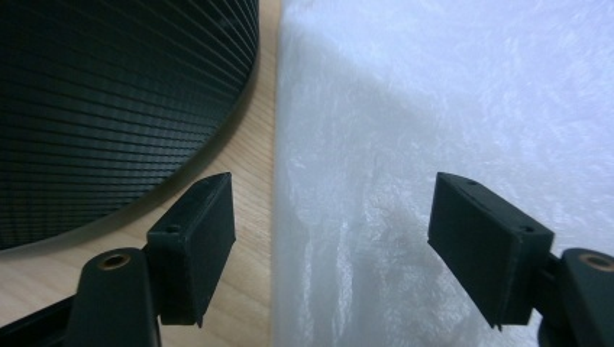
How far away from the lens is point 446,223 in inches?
3.97

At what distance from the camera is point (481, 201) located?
8.5 cm

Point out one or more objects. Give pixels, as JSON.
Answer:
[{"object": "thin white plastic bag", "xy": [448, 109]}]

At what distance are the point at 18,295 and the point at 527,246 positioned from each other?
0.211 m

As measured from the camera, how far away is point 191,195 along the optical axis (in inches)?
3.61

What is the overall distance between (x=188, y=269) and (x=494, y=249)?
0.074m

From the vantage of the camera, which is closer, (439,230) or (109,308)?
(109,308)

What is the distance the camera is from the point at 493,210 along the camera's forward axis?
0.081 metres

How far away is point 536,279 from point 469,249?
0.67 inches

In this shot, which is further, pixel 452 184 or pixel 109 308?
pixel 452 184

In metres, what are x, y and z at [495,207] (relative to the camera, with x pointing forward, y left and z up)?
(0.082, -0.050, -0.009)

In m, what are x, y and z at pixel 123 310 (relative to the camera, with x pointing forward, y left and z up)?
(0.055, 0.032, -0.024)

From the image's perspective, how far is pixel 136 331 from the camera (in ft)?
0.168

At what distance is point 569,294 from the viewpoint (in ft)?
0.199

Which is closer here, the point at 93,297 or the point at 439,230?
the point at 93,297

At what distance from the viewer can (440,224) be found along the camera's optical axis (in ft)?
0.349

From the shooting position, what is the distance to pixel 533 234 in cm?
7.0
